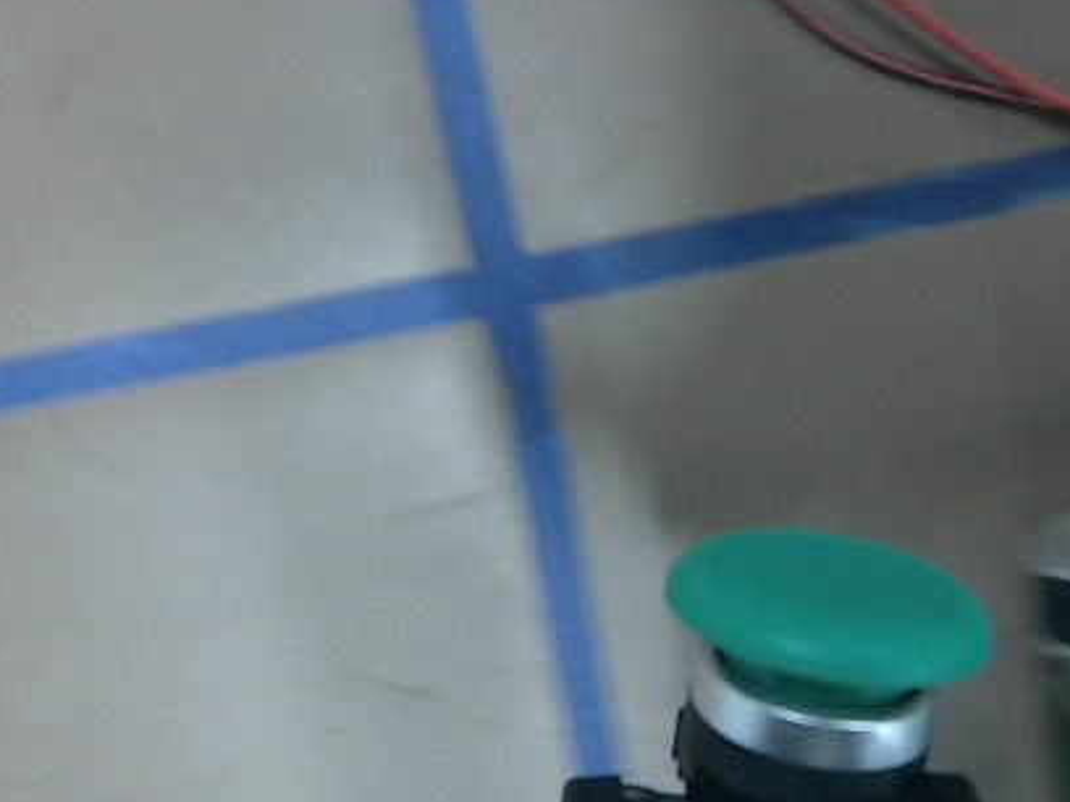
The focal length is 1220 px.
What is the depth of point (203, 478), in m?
0.24
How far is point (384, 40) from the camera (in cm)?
22.1
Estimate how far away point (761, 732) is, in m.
0.14
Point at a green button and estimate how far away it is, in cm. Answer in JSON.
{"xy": [837, 619], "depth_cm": 15.0}
